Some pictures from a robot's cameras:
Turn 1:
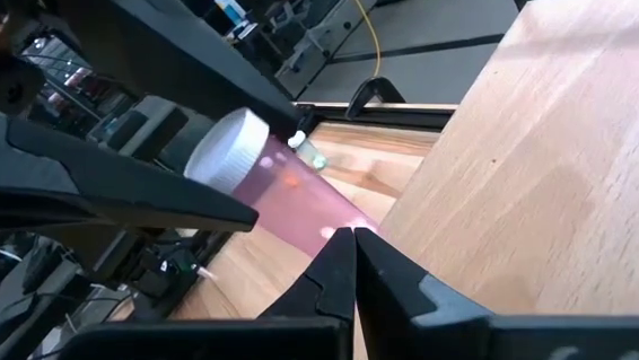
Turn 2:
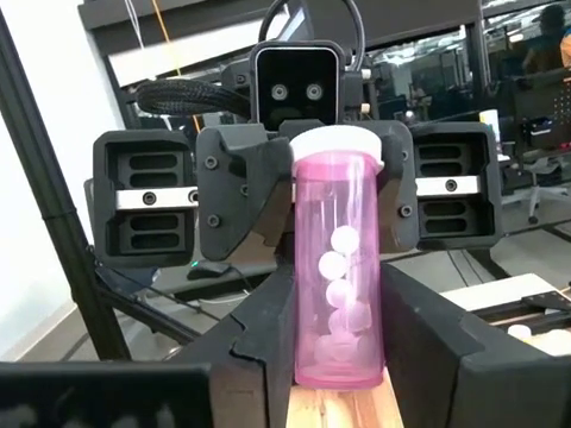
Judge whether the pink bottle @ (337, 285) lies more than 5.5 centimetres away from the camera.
Yes.
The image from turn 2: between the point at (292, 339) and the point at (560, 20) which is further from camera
The point at (560, 20).
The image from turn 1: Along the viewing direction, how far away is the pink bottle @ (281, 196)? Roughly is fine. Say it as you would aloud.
Eleven centimetres.
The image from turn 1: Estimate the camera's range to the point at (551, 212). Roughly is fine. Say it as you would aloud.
Thirteen centimetres.
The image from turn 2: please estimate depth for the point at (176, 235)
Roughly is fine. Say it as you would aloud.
Nineteen centimetres.
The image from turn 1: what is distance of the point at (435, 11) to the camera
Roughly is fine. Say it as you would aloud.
Two hundred fifty-nine centimetres.
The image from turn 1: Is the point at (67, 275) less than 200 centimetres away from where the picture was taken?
Yes.
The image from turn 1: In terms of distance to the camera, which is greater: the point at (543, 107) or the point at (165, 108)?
The point at (165, 108).
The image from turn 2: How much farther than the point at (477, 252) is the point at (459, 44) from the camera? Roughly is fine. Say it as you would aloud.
Fifty-eight centimetres.
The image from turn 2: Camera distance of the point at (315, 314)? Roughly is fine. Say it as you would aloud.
Nine centimetres.
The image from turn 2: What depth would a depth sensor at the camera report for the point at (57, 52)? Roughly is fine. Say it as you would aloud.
Two hundred ninety-three centimetres.
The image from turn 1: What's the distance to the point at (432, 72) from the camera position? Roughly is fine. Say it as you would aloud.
Two hundred eleven centimetres.
